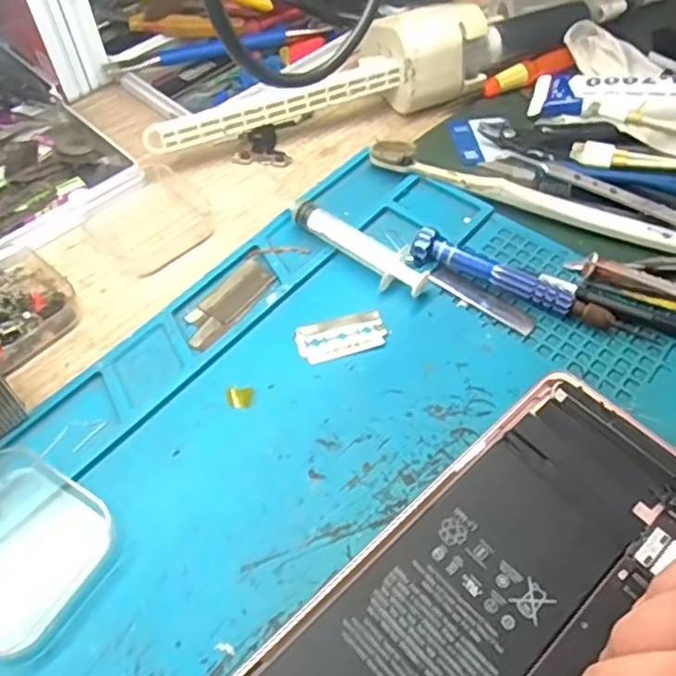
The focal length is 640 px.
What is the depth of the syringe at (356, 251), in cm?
33.1
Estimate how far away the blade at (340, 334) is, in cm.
30.6
